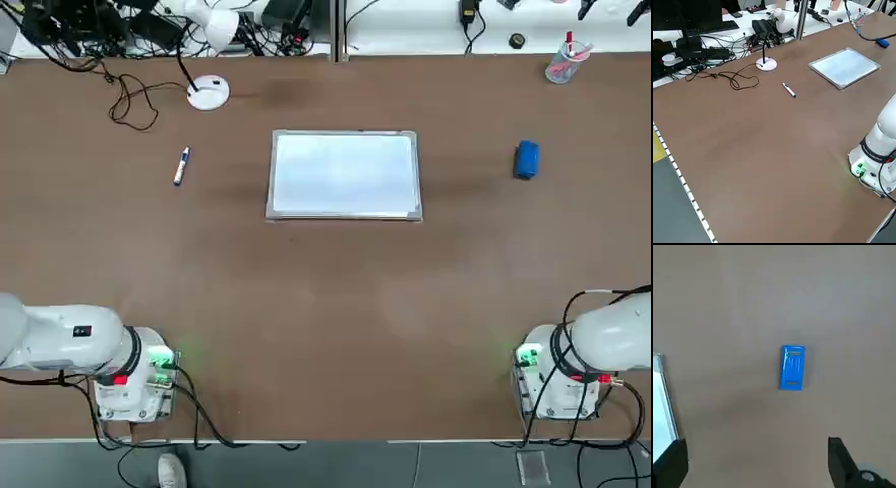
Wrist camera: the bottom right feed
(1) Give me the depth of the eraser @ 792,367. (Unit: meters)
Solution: Looks like 0.568 m.
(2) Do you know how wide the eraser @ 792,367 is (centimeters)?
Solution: The eraser @ 792,367: about 5.6 cm.
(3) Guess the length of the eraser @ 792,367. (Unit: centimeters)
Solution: Approximately 10.8 cm.
